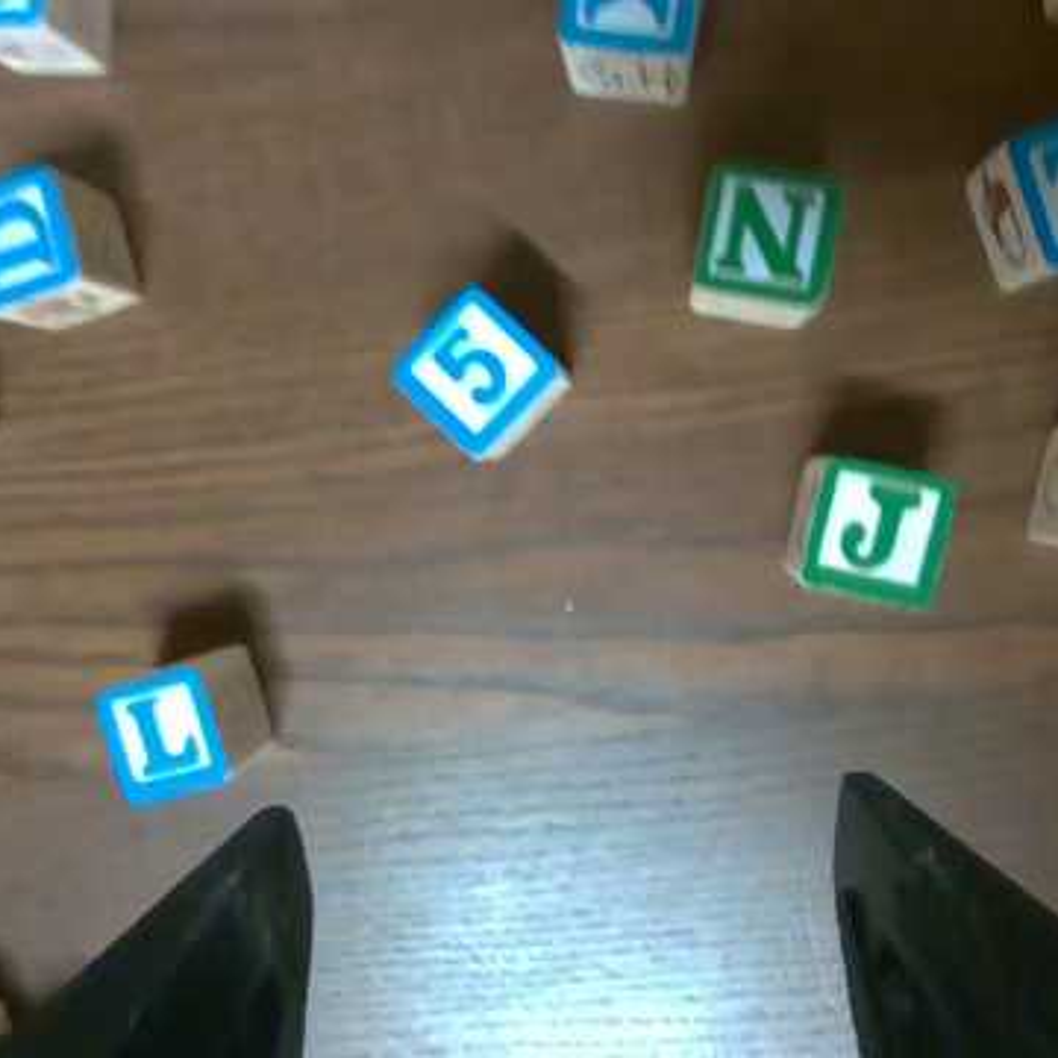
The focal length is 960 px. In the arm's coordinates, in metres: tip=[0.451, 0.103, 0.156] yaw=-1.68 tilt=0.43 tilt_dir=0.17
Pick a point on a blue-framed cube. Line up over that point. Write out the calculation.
Blue-framed cube: at (483, 380)
Spot straight below the gripper: (621, 647)
Offset right in the picture ≈ -0.031 m
Offset up in the picture ≈ 0.067 m
Picture right, in the arm's axes = (cos(yaw), sin(yaw)) = (cos(-1.68), sin(-1.68)) = (-0.109, -0.994)
Picture up, in the arm's axes = (-sin(yaw), cos(yaw)) = (0.994, -0.109)
Move = offset right × picture right + offset up × picture up = -0.031 × (-0.109, -0.994) + 0.067 × (0.994, -0.109) = (0.070, 0.024) m
Goal = tip + move = (0.451, 0.103) + (0.070, 0.024) = (0.521, 0.127) m
Distance to move = √(0.070² + 0.024²) = 0.074 m
Lined up before moving (within 0.02 m)? 0.074 ≥ 0.02, so no
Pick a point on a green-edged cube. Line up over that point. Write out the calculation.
Green-edged cube: at (771, 210)
Spot straight below the gripper: (621, 647)
Offset right in the picture ≈ 0.035 m
Offset up in the picture ≈ 0.104 m
Picture right, in the arm's axes = (cos(yaw), sin(yaw)) = (cos(-1.68), sin(-1.68)) = (-0.109, -0.994)
Picture up, in the arm's axes = (-sin(yaw), cos(yaw)) = (0.994, -0.109)
Move = offset right × picture right + offset up × picture up = 0.035 × (-0.109, -0.994) + 0.104 × (0.994, -0.109) = (0.100, -0.046) m
Goal = tip + move = (0.451, 0.103) + (0.100, -0.046) = (0.551, 0.057) m
Distance to move = √(0.100² + (-0.046)²) = 0.110 m
Lined up before moving (within 0.02 m)? 0.110 ≥ 0.02, so no
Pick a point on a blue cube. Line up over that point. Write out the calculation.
Blue cube: at (615, 54)
Spot straight below the gripper: (621, 647)
Offset right in the picture ≈ -0.001 m
Offset up in the picture ≈ 0.142 m
Picture right, in the arm's axes = (cos(yaw), sin(yaw)) = (cos(-1.68), sin(-1.68)) = (-0.109, -0.994)
Picture up, in the arm's axes = (-sin(yaw), cos(yaw)) = (0.994, -0.109)
Move = offset right × picture right + offset up × picture up = -0.001 × (-0.109, -0.994) + 0.142 × (0.994, -0.109) = (0.141, -0.014) m
Goal = tip + move = (0.451, 0.103) + (0.141, -0.014) = (0.592, 0.089) m
Distance to move = √(0.141² + (-0.014)²) = 0.142 m
Lined up before moving (within 0.02 m)? 0.142 ≥ 0.02, so no
